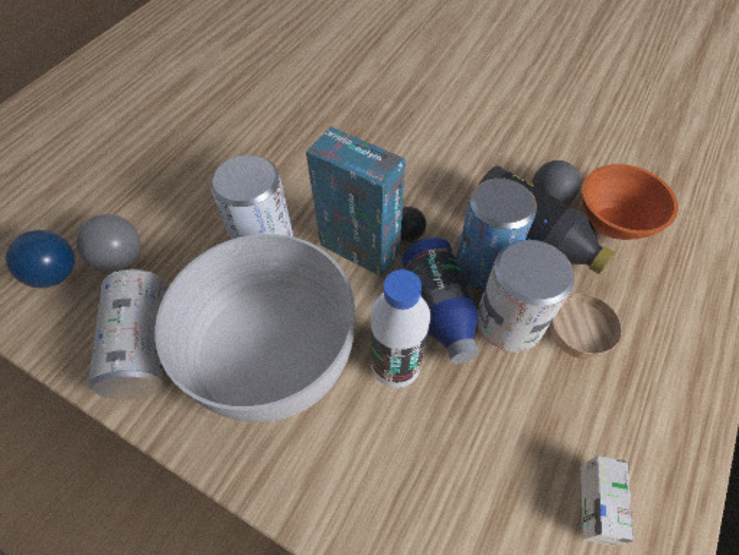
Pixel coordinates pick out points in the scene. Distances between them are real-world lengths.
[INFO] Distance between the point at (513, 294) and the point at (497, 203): 97 mm
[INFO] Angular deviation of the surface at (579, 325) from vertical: 90°
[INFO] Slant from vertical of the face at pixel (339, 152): 90°
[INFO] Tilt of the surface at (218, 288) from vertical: 13°
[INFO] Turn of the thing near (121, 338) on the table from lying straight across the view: 80°
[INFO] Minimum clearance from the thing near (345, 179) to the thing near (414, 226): 7 mm
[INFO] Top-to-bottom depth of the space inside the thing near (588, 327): 15 mm
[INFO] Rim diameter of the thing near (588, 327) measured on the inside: 70 mm
